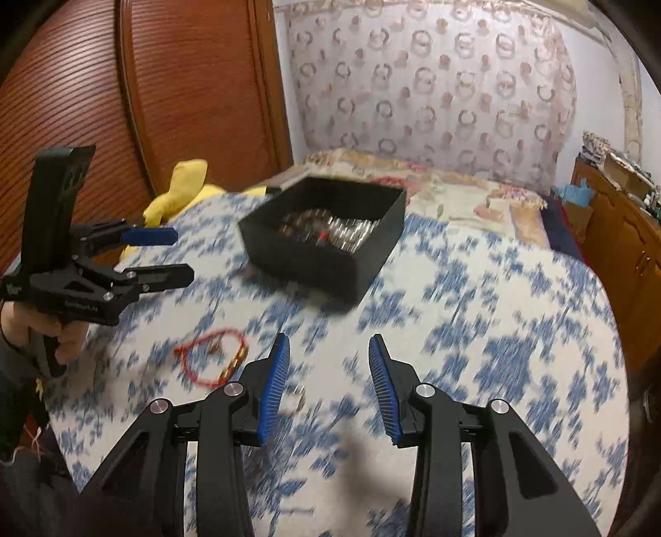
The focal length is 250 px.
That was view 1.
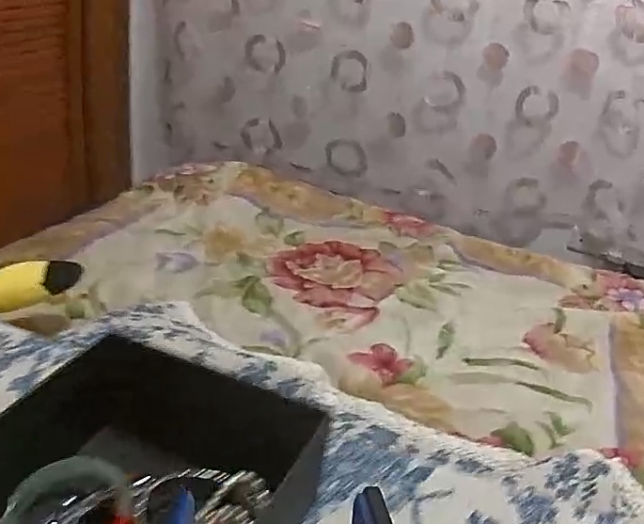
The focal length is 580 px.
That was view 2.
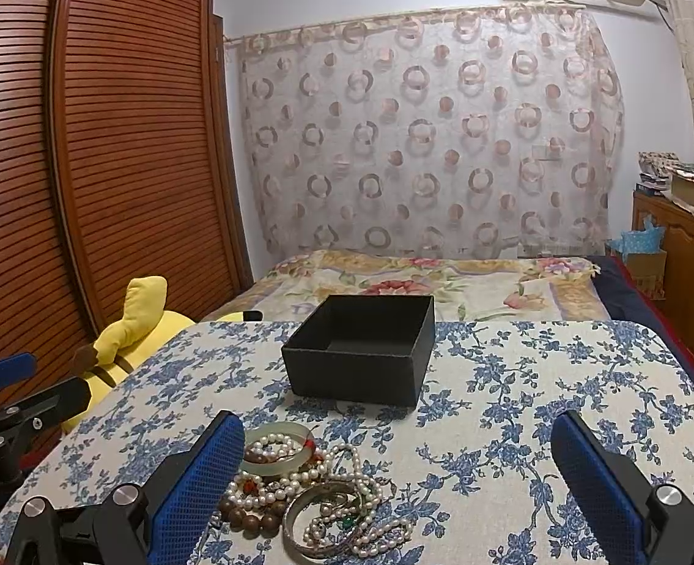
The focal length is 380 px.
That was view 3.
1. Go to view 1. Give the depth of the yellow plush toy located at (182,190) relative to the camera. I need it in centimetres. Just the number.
59.0
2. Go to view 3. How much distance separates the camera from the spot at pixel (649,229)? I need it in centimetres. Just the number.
150.5
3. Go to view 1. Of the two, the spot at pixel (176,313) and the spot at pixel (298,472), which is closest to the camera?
spot at pixel (298,472)
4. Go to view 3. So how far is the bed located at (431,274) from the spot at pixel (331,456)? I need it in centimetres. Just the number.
121.1
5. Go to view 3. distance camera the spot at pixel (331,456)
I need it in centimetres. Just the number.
28.0
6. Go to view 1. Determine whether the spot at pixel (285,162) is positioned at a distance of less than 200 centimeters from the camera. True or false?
true
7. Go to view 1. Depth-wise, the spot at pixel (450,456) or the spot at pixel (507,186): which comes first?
spot at pixel (450,456)
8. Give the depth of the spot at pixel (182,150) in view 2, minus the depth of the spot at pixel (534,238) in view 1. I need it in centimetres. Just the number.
159.4
